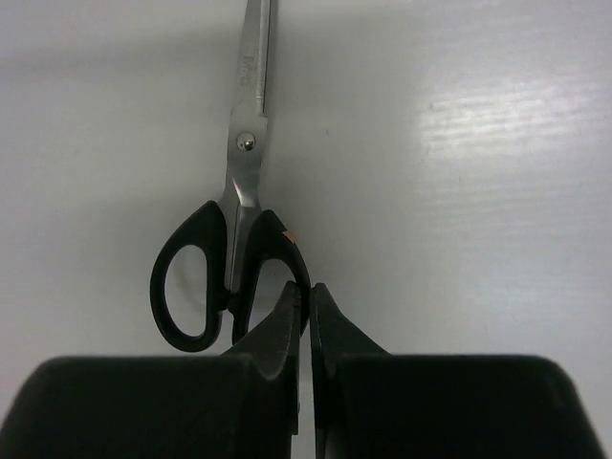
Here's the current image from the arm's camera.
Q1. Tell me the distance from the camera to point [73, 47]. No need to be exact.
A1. 15 centimeters.

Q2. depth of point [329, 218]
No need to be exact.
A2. 15 centimeters.

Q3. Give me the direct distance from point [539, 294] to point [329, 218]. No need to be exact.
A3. 9 centimeters.

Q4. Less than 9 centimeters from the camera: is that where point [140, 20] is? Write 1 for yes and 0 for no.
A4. 0

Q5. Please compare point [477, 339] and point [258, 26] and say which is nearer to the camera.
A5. Point [258, 26].

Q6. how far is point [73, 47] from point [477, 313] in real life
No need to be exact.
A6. 20 centimeters.

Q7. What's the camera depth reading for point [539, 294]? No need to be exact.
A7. 15 centimeters.

